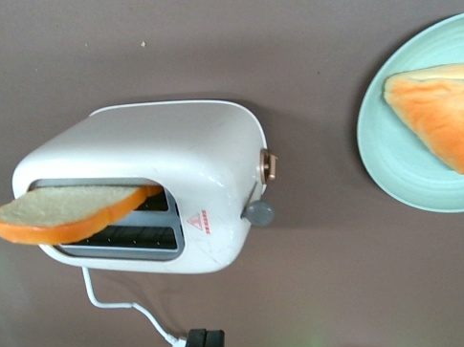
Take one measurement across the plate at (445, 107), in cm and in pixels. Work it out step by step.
Physical size ≈ 19.4 cm
Edges: (445, 20), (445, 211)
Size in the image = 211 − 20 = 191 px
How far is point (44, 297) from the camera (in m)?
0.687
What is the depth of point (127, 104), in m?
0.437
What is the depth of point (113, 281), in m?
0.622
